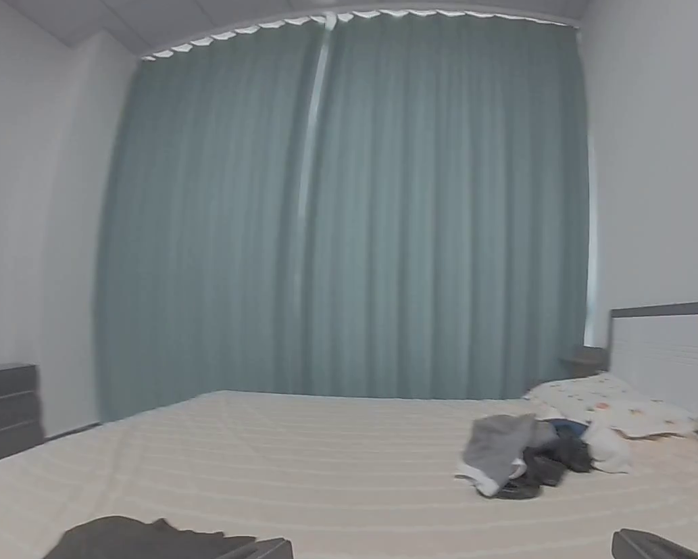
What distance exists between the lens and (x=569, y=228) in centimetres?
180.4

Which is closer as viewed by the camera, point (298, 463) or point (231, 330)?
point (298, 463)

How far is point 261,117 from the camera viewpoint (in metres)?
2.309

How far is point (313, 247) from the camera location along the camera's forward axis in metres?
2.111

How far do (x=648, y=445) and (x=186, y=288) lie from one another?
2.489m

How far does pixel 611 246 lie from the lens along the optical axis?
1507mm

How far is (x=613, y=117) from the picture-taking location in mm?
1519

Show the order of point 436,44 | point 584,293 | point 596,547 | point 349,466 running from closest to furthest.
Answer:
point 596,547 < point 349,466 < point 584,293 < point 436,44

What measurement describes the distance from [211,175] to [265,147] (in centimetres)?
38.9

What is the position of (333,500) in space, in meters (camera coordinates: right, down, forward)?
(-0.048, 0.411, 0.590)

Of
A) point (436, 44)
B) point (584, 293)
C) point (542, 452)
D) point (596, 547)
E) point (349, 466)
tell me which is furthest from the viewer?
point (436, 44)

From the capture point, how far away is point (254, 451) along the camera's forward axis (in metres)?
0.881

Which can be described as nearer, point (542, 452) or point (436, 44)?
point (542, 452)

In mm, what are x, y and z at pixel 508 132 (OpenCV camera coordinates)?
(893, -918, 1942)

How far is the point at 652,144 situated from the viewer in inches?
45.81

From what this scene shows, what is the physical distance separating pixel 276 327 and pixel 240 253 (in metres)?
0.507

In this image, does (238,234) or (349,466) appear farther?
(238,234)

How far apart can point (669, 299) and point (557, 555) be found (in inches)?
46.47

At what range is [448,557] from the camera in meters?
0.382

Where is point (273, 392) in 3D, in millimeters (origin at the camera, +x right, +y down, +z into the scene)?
(-464, 646, 2045)

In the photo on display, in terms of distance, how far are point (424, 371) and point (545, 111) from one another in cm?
176.2

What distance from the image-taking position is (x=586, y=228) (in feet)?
5.850

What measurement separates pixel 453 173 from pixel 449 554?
194.3 cm
